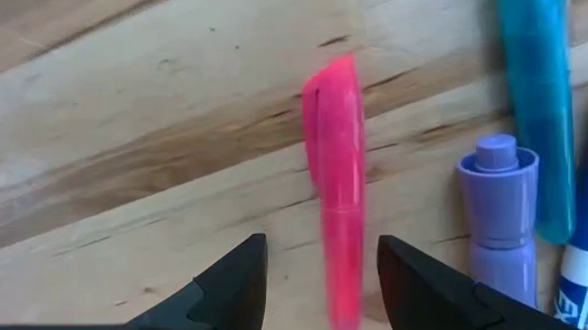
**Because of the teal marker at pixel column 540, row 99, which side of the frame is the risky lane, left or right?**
right

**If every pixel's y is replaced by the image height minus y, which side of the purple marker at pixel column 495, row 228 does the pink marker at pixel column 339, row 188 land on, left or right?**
left

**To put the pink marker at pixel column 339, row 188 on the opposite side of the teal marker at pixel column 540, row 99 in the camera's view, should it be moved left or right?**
right

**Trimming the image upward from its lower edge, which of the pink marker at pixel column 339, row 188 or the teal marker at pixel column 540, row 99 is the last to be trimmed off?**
the teal marker

